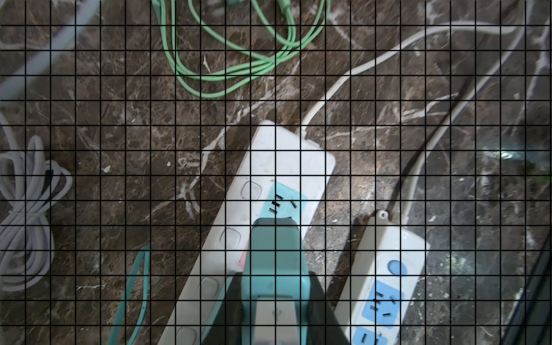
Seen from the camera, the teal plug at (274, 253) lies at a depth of 79 mm.
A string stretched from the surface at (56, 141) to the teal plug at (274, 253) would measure 236 mm.
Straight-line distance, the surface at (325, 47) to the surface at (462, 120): 180 mm.
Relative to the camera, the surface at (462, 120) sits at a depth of 226 mm.
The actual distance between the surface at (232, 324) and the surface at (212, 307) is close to 120 mm.
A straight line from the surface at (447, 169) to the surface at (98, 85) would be 380 mm long.
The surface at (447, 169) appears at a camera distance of 223 mm.
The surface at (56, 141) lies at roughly 181 mm from the camera.
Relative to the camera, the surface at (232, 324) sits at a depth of 64 mm.
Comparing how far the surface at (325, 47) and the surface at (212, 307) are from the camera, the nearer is the surface at (212, 307).
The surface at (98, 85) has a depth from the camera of 187 mm.
